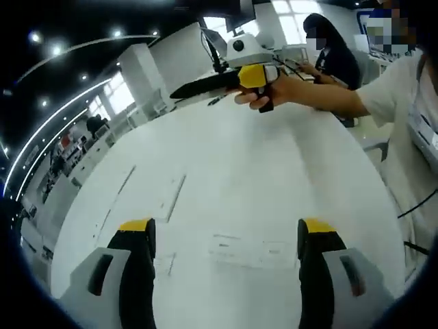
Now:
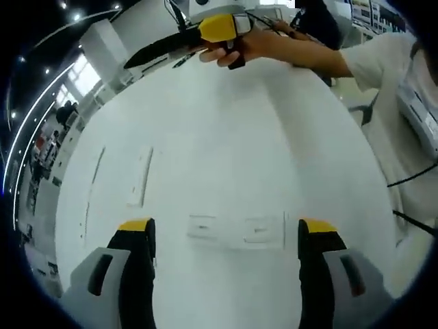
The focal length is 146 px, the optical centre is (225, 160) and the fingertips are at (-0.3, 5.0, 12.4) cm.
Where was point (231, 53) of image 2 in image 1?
[262, 98]
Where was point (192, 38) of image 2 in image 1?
[229, 80]
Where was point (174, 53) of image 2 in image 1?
[212, 92]
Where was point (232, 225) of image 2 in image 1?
[250, 246]
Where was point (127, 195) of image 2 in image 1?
[155, 209]
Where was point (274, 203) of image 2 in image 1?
[289, 229]
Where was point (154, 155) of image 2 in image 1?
[186, 180]
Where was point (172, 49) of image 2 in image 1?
[211, 88]
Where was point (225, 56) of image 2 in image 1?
[256, 100]
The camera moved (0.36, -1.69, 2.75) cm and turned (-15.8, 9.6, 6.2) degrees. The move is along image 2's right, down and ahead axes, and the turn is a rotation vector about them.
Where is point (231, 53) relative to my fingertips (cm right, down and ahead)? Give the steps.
Match in image 1: (262, 98)
Lens distortion: too large to triangulate
Depth by eye: about 19.5 cm
Right of the camera: about 1.0 cm
Down from the camera: about -17.8 cm
Offset = (right, down, depth) - fingertips = (1.0, -17.8, 19.5) - (-0.3, 5.0, 12.4) = (1.3, -22.8, 7.1) cm
Between the fingers? no
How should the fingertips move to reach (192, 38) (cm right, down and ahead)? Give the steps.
Match in image 1: (229, 80)
Lens distortion: too large to triangulate
Depth by eye: about 15.5 cm
Right of the camera: about -4.9 cm
Down from the camera: about -18.2 cm
Offset = (right, down, depth) - fingertips = (-4.9, -18.2, 15.5) - (-0.3, 5.0, 12.4) = (-4.6, -23.2, 3.1) cm
Between the fingers? no
